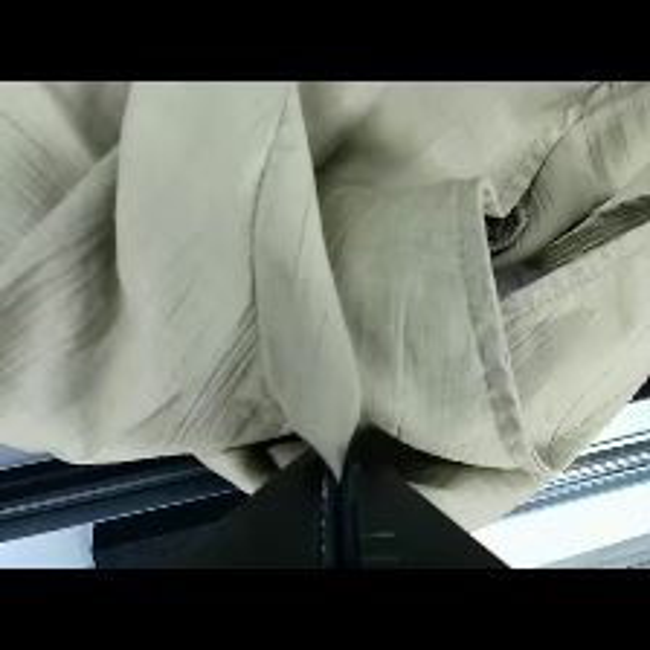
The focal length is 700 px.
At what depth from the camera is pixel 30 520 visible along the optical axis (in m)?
0.279

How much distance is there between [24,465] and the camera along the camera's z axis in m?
0.269

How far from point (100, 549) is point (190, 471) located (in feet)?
0.160

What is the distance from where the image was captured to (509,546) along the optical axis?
13.49 inches

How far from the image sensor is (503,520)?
33.5 centimetres

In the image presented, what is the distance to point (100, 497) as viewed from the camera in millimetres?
281

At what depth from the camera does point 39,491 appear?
0.900ft

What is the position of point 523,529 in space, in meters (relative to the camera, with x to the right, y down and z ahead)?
(0.108, 0.095, 0.342)

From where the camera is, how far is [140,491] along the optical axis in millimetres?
285

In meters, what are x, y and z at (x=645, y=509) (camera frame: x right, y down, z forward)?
(0.175, 0.088, 0.356)

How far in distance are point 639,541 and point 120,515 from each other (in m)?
0.262

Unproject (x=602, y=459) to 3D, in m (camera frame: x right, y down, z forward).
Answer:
(0.145, 0.060, 0.339)

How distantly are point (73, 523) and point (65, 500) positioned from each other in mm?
12

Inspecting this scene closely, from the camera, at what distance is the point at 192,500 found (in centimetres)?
29.2

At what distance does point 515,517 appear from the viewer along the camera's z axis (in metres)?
0.337

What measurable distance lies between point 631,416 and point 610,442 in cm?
1.6

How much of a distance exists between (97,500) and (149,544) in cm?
2.9
